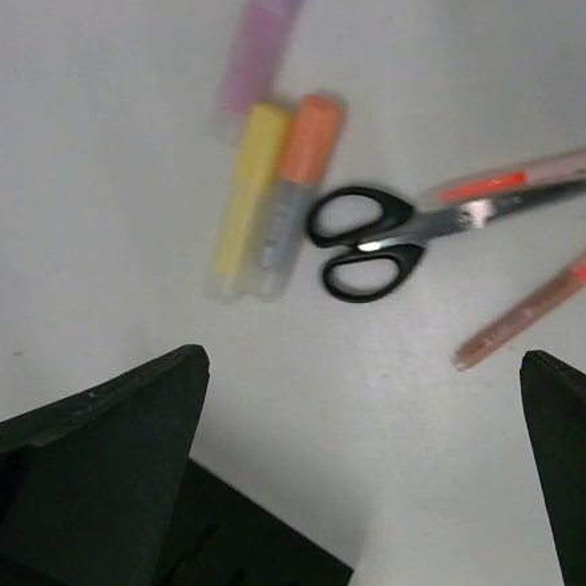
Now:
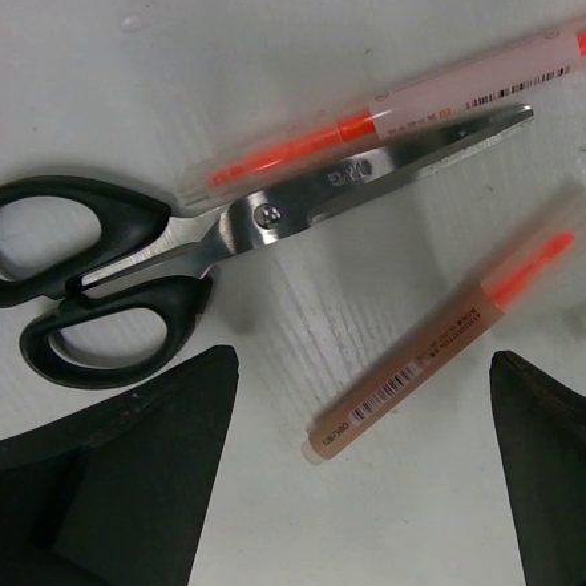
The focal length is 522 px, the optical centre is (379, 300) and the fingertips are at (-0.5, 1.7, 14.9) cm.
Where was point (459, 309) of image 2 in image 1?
[558, 281]
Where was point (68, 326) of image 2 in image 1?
[347, 263]
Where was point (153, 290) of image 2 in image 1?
[396, 249]
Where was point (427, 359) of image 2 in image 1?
[536, 306]
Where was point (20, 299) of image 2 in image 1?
[331, 245]
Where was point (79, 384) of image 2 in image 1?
[340, 297]
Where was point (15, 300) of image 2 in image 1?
[328, 245]
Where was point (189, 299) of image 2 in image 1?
[412, 257]
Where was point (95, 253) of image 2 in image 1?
[373, 226]
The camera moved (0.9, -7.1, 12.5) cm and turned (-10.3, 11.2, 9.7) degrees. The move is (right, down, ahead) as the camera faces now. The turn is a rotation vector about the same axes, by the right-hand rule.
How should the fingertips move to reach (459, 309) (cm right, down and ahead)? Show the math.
Same point in image 1: (558, 281)
Lens distortion: small
Corrected for the turn = (558, 281) rotated by (10.3, -11.2, -9.7) degrees = (440, 167)
Shift in y = 167 - 309 = -142 px
Pixels from centre = 167 - 300 = -133 px
Depth = (focal length × move down - pixels from centre × move ahead) / shift = (522 × (-7.1) - (-133) × 12.5) / (-142) = (-3706.2 - (-1662.5)) / (-142) = -2043.7 / (-142) = 14.4 cm
Right of the camera = (x - centre x) × depth / focal length = (459 - 379) × 14.4 / 522 = 2.2 cm
Down from the camera = (y - centre y) × depth / focal length = (309 - 300) × 14.4 / 522 = 0.2 cm
From the fingertips = (right, down, depth) - fingertips = (2.2, 0.2, 14.4) - (-0.5, 1.7, 14.9) = (2.7, -1.5, -0.5) cm
Between the fingers? maybe
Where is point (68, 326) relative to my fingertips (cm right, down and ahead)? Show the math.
Same point in image 1: (347, 263)
Lens distortion: small
Corrected for the turn = (347, 263) rotated by (10.3, -11.2, -9.7) degrees = (225, 179)
Shift in x = 225 - 68 = 157 px
Pixels from centre = 225 - 379 = -154 px
Depth = (focal length × move right - pixels from centre × move ahead) / shift = (522 × 0.9 - (-154) × 12.5) / 157 = (469.8 - (-1925)) / 157 = 2394.8 / 157 = 15.3 cm
Right of the camera ≈ -9.3 cm
Down from the camera ≈ 0.8 cm
From the fingertips = (right, down, depth) - fingertips = (-9.3, 0.8, 15.3) - (-0.5, 1.7, 14.9) = (-8.8, -0.9, 0.4) cm
Between the fingers? no
